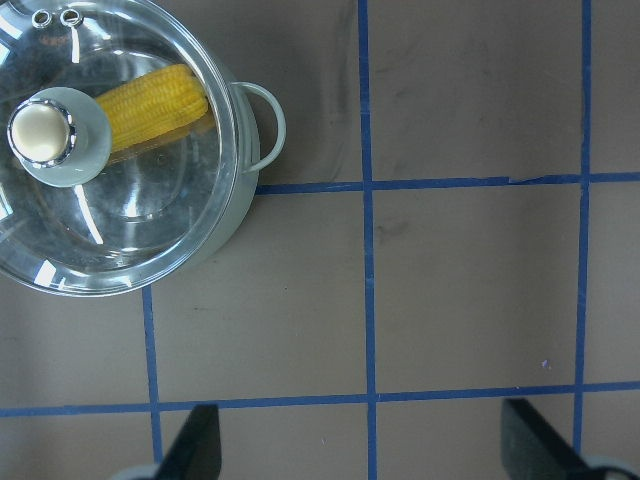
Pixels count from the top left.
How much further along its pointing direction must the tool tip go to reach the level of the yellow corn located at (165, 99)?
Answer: 24.8 centimetres
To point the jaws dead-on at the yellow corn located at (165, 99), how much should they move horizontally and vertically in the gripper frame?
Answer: 14.6 centimetres left, 15.6 centimetres up
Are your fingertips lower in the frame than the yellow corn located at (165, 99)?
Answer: yes
